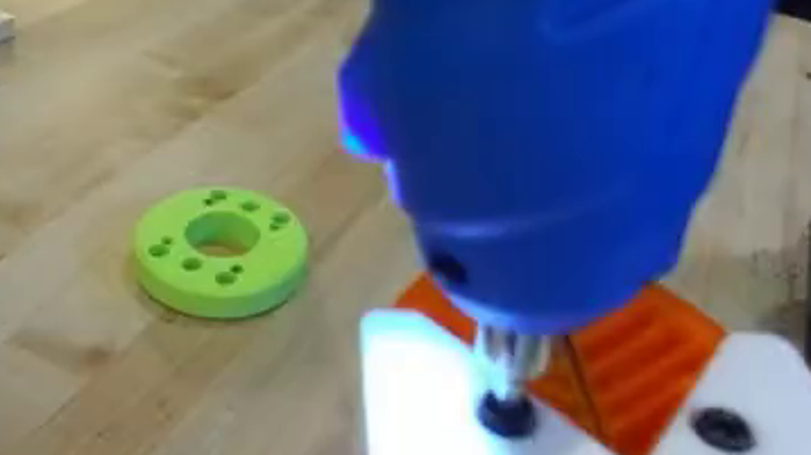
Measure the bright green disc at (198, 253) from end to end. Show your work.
Actual span ≈ 8.5 cm
Endpoints: (134, 253), (306, 253)
Apparent span = 306 - 134 = 172 px
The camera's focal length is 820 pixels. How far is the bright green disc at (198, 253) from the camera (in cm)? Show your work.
Distance from the camera = focal length × actual span / apparent span = 820 × 8.5 / 172 = 40.5 cm
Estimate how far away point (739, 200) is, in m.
0.547
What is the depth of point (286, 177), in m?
0.508
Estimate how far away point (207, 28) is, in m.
0.669
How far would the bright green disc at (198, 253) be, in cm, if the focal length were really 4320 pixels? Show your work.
Distance from the camera = focal length × actual span / apparent span = 4320 × 8.5 / 172 = 213.5 cm
